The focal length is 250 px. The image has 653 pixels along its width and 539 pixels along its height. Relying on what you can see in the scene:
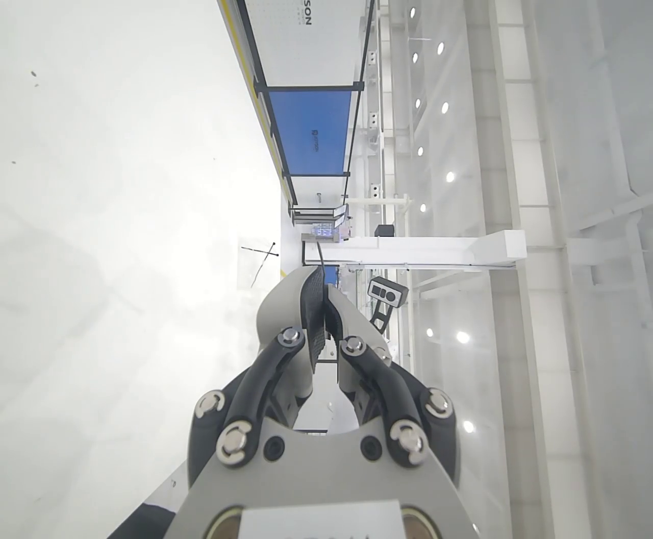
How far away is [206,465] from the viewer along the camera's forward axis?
0.06 metres

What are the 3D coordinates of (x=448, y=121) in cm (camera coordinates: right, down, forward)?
(228.7, -300.0, 418.2)

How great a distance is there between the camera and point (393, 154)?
5.05 metres

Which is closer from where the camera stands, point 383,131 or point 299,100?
point 299,100

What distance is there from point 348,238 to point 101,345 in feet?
13.32

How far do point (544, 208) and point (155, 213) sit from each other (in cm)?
425.4

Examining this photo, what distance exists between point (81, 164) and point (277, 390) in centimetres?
18.4

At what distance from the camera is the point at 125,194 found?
17.2cm

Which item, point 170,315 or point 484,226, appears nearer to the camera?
point 170,315

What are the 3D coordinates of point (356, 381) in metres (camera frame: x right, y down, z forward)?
(0.012, 0.036, 0.085)

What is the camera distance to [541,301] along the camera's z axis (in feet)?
9.39

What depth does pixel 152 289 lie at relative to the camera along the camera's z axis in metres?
0.20

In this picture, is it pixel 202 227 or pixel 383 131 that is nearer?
pixel 202 227

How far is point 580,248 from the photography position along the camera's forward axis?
2.69m

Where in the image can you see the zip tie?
(321,254)

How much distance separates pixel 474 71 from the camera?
146.94 inches

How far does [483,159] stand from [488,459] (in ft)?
14.76

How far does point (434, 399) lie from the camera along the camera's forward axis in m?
0.07
